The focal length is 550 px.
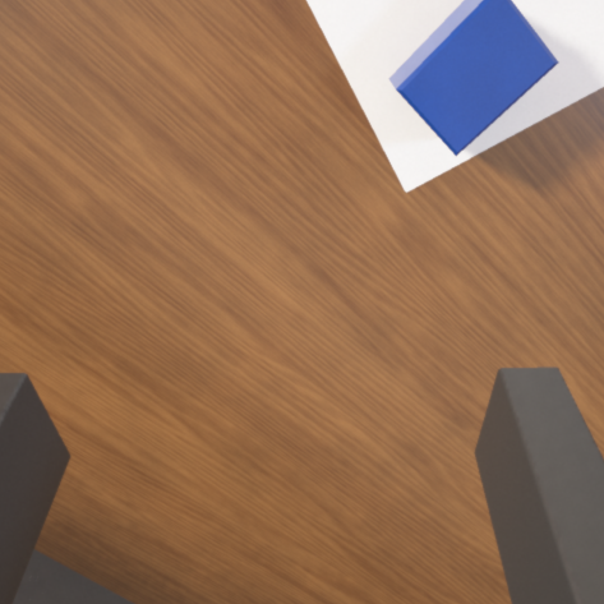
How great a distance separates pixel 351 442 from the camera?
31.4 cm

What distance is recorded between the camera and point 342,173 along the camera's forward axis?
24.1cm

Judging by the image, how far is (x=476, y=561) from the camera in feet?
1.173

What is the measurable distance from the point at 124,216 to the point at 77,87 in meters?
0.056

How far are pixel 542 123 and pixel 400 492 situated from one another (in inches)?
8.62

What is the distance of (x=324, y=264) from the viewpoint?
0.861ft

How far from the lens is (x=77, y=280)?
273mm

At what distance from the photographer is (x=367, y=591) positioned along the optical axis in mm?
378

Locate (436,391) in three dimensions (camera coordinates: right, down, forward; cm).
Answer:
(7.2, 4.8, 29.4)

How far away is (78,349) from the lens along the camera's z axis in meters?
0.293

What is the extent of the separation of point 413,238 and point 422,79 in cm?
7.9

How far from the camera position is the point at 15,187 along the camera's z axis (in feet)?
0.829

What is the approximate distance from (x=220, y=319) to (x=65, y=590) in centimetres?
23.4

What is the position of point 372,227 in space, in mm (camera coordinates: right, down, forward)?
(32, -34, 252)
